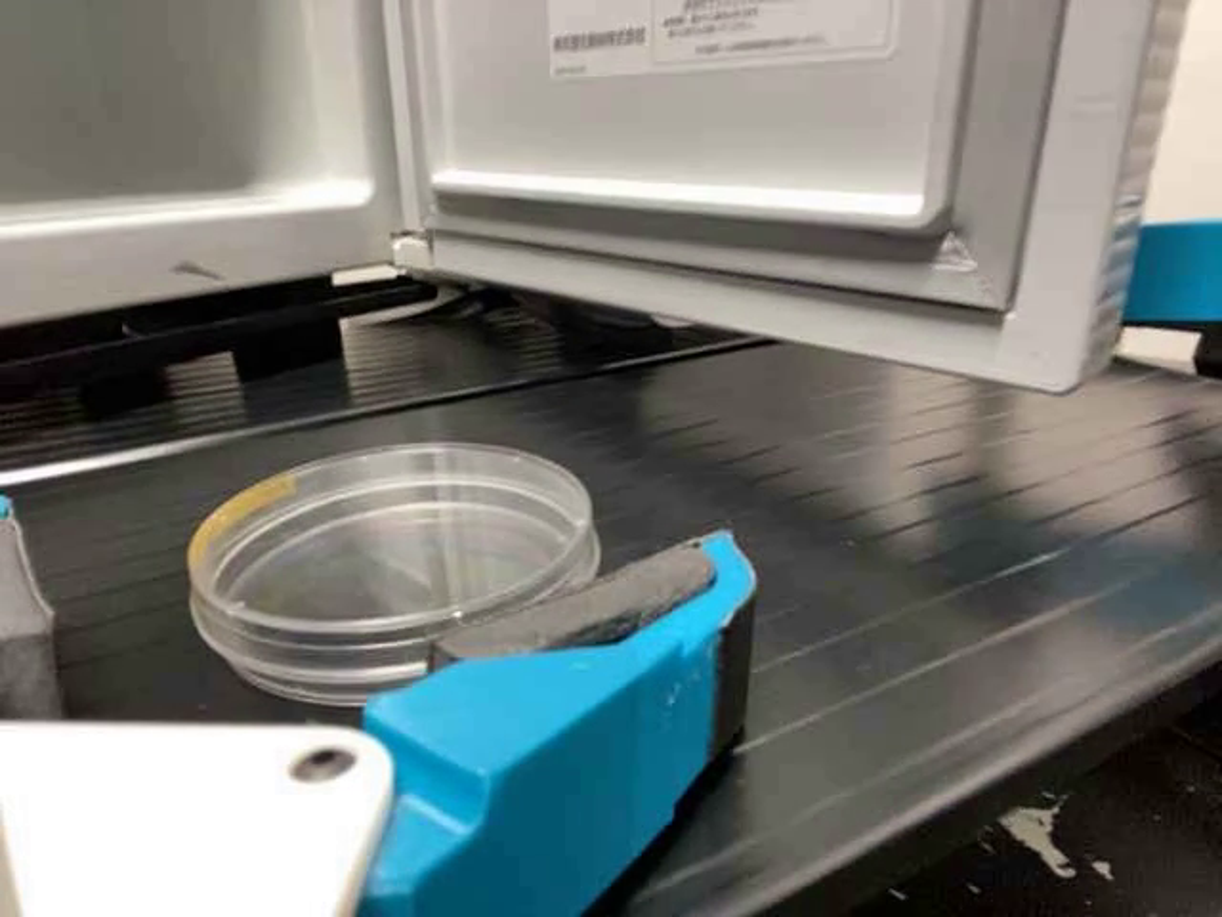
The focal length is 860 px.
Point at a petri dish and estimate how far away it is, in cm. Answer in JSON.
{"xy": [333, 572], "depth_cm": 21.8}
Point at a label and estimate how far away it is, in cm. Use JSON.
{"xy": [600, 37], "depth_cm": 31.5}
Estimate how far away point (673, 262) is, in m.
0.316
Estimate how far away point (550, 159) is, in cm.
35.5
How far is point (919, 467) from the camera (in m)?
0.283
